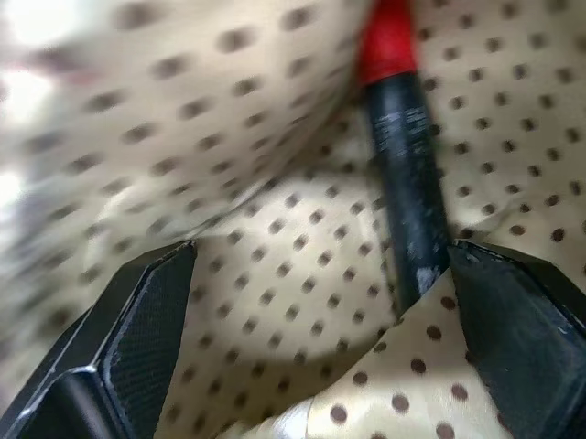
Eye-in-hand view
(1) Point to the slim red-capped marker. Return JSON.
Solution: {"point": [408, 183]}
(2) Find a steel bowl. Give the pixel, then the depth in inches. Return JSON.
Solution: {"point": null, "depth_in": null}
